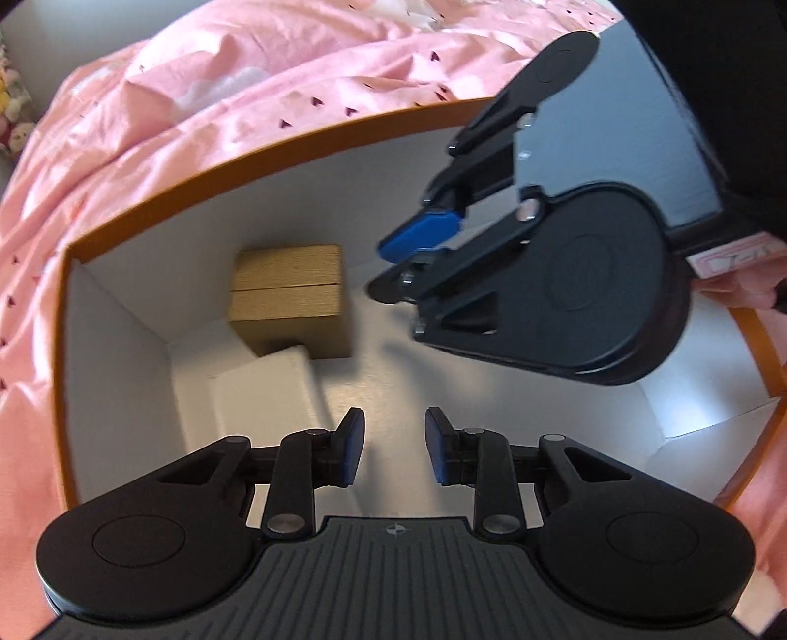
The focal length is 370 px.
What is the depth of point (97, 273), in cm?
14.4
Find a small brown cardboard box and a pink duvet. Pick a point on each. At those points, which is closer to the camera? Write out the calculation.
Small brown cardboard box: pixel (288, 294), depth ≈ 17.4 cm
Pink duvet: pixel (239, 76), depth ≈ 35.3 cm
Compare the depths: 17.4 < 35.3
Closer to the camera: small brown cardboard box
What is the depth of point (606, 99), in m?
0.068
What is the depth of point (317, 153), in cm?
15.9
